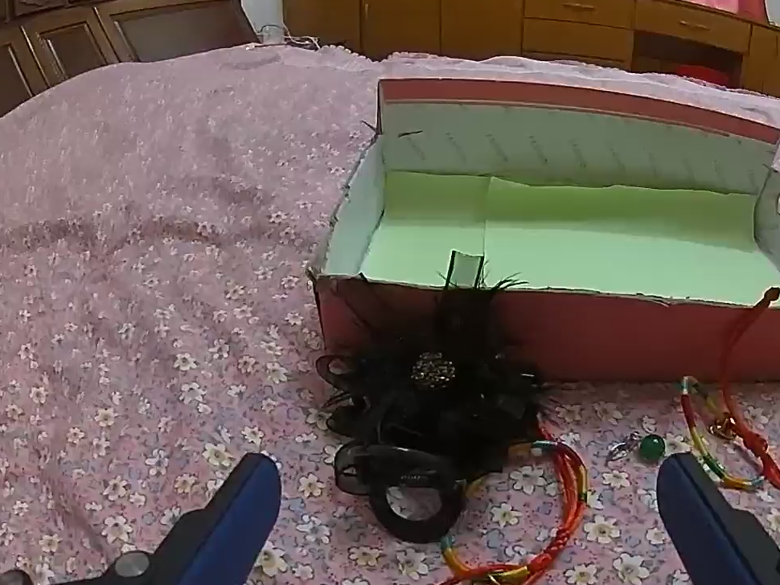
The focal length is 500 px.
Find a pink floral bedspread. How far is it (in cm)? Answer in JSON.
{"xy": [80, 319], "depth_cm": 22.3}
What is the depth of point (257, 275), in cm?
25.8
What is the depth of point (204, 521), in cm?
7.5
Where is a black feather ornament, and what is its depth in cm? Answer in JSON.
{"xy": [433, 406], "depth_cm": 15.7}
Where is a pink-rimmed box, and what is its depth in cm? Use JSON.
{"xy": [535, 133], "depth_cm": 29.2}
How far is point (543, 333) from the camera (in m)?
0.185
